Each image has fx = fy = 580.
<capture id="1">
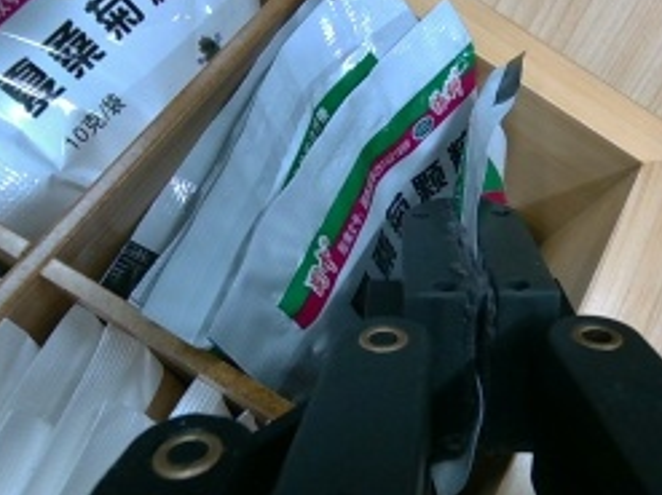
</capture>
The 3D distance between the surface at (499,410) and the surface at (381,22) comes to 6.7 centimetres.
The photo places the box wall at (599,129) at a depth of 10.0 centimetres.
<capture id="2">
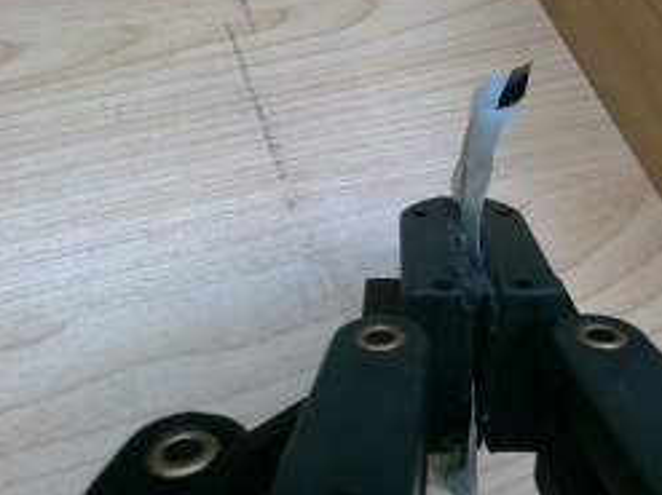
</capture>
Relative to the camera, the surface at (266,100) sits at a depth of 19.1 centimetres.
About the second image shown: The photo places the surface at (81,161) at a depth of 17.5 centimetres.
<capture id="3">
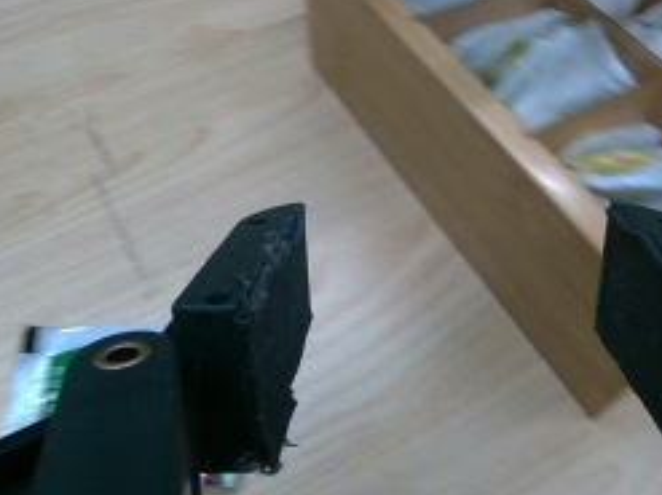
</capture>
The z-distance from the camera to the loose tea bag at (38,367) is 22.9 centimetres.
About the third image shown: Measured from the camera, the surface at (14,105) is 31.1 centimetres away.
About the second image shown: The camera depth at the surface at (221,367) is 15.1 centimetres.
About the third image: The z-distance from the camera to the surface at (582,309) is 18.2 centimetres.
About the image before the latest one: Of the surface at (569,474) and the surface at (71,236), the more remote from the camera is the surface at (71,236).
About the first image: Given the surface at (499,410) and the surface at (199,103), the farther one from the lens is the surface at (199,103).
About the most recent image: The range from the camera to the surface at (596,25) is 22.1 centimetres.
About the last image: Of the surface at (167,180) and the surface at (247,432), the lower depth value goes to the surface at (247,432).
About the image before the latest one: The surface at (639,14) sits 17.8 centimetres from the camera.
